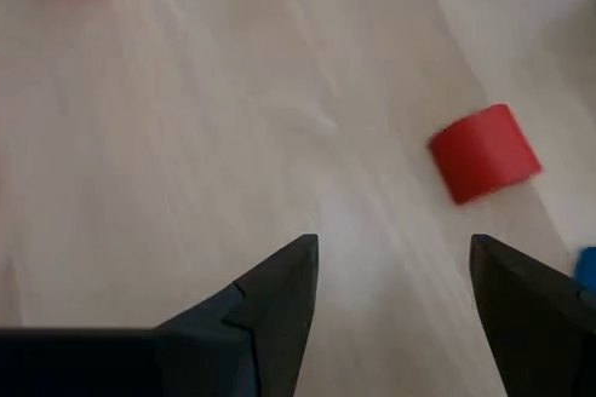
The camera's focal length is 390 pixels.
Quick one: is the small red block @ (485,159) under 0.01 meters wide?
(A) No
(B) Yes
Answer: (A) No
